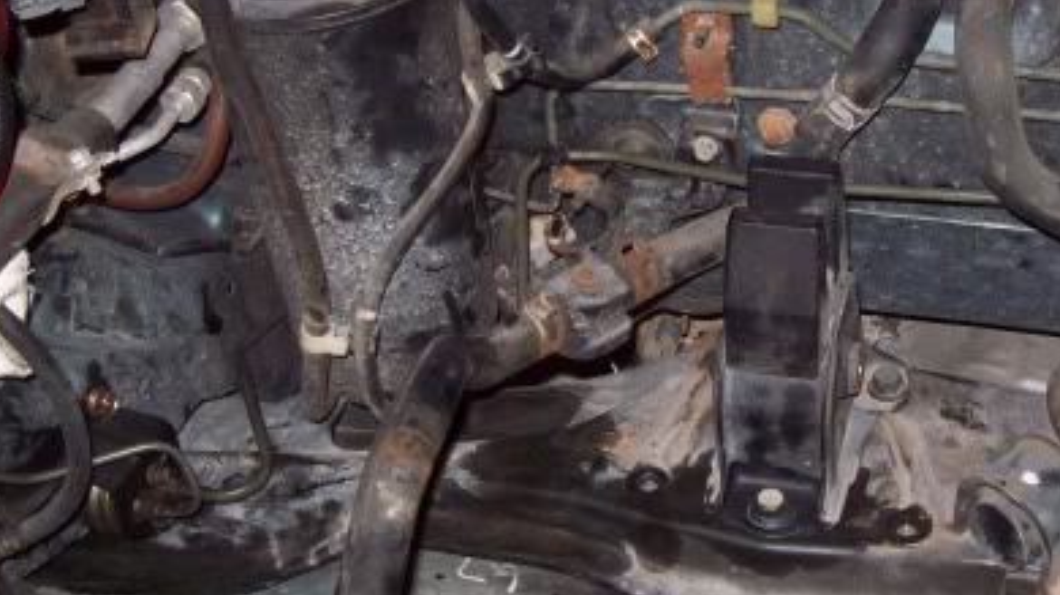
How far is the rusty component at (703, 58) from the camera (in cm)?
87.0
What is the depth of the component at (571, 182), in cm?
92.0
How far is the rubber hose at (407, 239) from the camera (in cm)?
83.0
